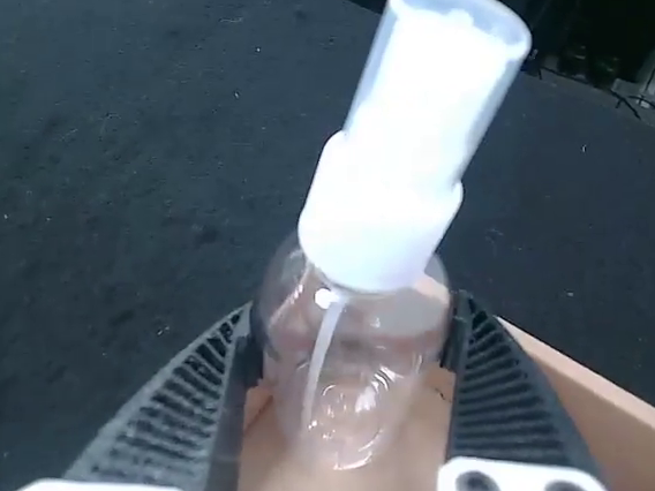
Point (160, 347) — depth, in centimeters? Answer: 18.6cm.
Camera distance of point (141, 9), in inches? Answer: 11.3in.
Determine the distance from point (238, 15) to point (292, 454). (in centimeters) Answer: 23.0cm.
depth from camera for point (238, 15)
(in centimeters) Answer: 28.8cm.
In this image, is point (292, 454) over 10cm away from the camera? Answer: Yep.
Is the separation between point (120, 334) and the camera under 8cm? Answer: Nope.
